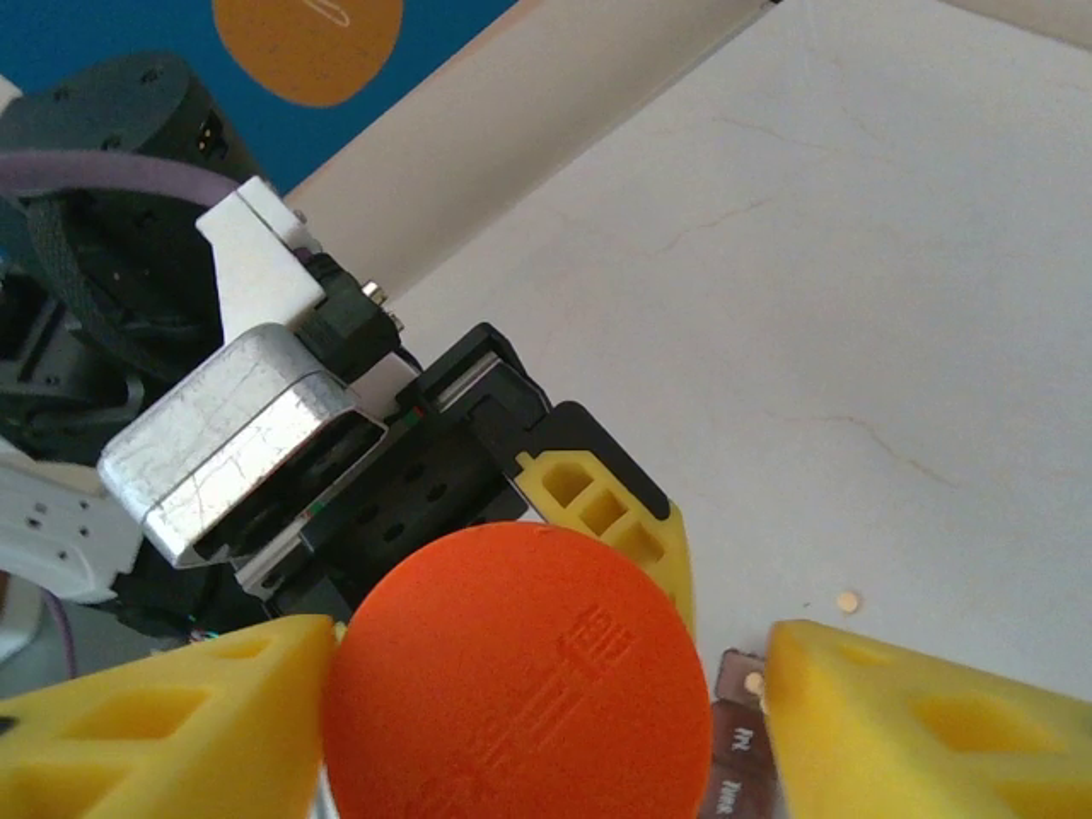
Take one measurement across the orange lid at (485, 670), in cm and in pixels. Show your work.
Actual size ≈ 4.7 cm
Edge pixels: (331, 670), (700, 670)
Apparent size = 700 − 331 = 369 px
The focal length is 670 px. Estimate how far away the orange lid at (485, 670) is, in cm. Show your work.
Depth = focal length × actual size / apparent size = 670 × 4.7 / 369 = 8.5 cm
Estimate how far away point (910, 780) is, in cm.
5.7
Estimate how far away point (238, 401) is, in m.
0.114
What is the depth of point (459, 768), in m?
0.082
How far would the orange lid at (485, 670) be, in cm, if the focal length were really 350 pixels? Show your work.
Depth = focal length × actual size / apparent size = 350 × 4.7 / 369 = 4.5 cm
